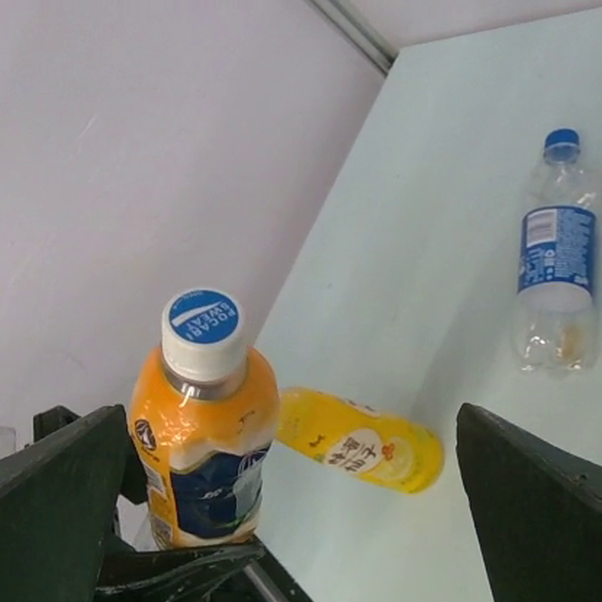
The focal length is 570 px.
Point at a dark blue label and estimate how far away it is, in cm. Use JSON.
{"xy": [557, 235], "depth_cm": 47.5}
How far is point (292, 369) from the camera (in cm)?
77.1
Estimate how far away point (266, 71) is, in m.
0.80
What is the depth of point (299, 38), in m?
0.81
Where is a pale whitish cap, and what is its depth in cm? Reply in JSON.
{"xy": [203, 340], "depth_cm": 19.3}
